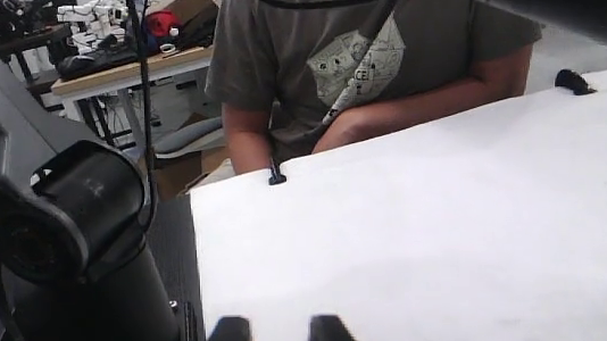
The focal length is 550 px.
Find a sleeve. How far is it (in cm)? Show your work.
Location: (498, 33)
Endpoints: (471, 31), (540, 31)
Span in the image = 540 - 471 = 69 px
Real span: about 8.6 cm
Depth = focal length * real span / span in the image = 550 * 8.6 / 69 = 68.6 cm
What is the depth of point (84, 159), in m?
0.362
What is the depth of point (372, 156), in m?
0.687
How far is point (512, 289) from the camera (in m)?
0.410
